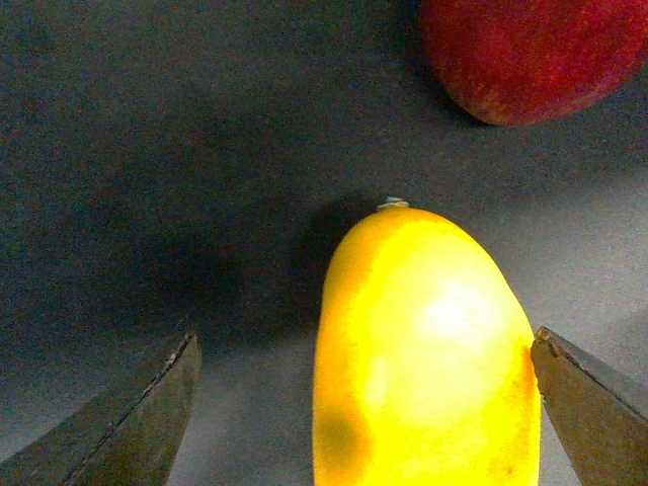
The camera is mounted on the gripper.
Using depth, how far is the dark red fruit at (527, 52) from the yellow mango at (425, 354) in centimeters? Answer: 8 cm.
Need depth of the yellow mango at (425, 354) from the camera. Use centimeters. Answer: 9 cm.
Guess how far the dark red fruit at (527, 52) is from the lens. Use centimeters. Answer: 11 cm.
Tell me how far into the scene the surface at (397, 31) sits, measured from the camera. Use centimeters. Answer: 17 cm.
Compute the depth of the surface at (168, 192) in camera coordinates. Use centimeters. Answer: 15 cm.
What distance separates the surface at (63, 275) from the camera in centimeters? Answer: 15 cm.
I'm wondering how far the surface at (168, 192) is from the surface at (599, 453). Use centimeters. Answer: 15 cm.
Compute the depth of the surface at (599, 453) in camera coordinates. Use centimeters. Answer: 8 cm.
